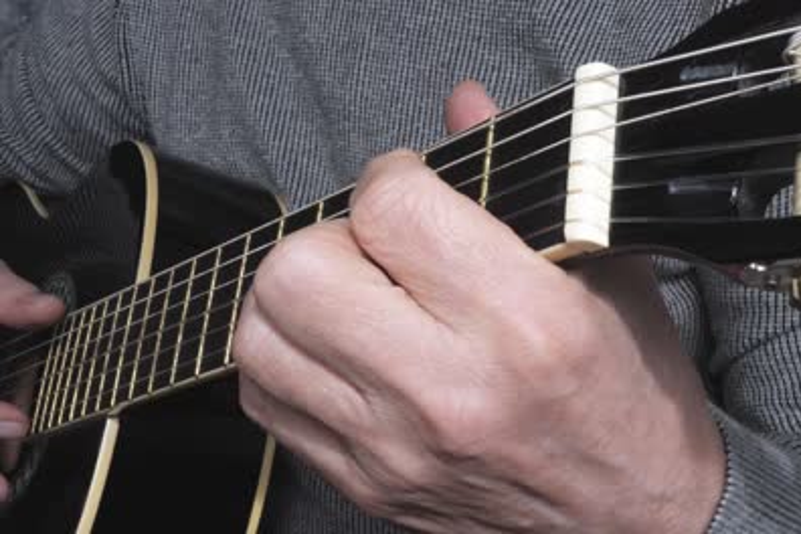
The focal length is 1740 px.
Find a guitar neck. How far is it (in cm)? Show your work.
Position in the image: (219, 280)
Endpoints: (37, 393), (611, 130)
Apparent span = √((611 - 37)² + (393 - 130)²) = 631 px
Physical span ≈ 24.0 cm
Distance from the camera = focal length · physical span / apparent span = 1740 · 24.0 / 631 = 66.2 cm
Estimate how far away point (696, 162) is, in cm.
50.0
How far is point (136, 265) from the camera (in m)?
0.75
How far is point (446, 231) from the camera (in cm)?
51.5
